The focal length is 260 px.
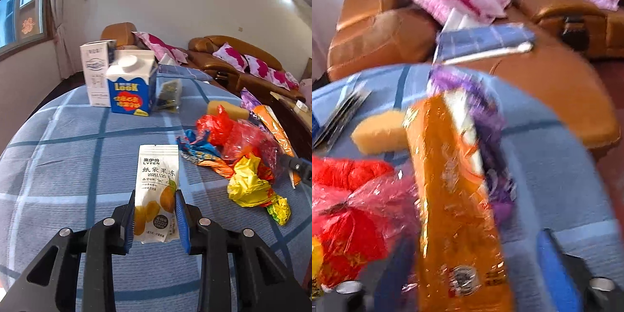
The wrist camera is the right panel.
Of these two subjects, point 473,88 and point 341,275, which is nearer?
point 341,275

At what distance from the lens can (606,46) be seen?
1.47 metres

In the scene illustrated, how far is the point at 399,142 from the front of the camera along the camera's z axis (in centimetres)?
22.4

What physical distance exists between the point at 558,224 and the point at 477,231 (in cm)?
5.5

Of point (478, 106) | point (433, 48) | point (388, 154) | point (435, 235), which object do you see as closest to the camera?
point (435, 235)

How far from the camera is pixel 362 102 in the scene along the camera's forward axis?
32.2 cm

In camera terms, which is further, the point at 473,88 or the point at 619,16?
the point at 619,16

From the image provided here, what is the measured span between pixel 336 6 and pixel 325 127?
7.829 feet

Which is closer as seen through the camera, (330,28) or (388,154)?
(388,154)

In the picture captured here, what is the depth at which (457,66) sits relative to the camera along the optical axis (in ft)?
2.89

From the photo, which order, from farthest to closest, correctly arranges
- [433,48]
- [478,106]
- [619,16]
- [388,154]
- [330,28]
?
1. [330,28]
2. [619,16]
3. [433,48]
4. [388,154]
5. [478,106]

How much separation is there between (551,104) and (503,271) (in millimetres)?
643

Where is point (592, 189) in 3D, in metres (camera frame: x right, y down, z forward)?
(0.083, 0.021, 0.160)

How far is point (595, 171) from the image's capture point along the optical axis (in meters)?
0.17

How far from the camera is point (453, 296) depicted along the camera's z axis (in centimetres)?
10.6

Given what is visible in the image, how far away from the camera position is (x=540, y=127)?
0.21 meters

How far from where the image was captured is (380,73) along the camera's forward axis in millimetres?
373

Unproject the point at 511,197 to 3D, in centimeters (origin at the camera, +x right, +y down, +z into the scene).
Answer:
(2.7, 2.6, 16.2)

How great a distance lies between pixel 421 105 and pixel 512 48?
0.84m

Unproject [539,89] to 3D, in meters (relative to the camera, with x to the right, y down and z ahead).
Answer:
(0.207, -0.195, 0.721)

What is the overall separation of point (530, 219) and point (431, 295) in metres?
0.08

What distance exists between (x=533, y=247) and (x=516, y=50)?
0.88 meters

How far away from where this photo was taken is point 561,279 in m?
0.08
